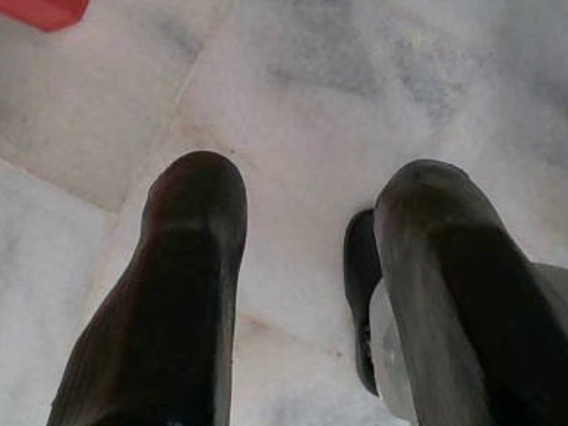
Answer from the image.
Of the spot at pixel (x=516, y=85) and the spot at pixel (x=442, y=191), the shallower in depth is the spot at pixel (x=442, y=191).
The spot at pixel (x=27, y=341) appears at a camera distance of 67.3 cm.
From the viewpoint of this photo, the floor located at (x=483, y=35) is 61.9 cm away.
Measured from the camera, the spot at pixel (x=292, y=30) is 62.6 cm away.
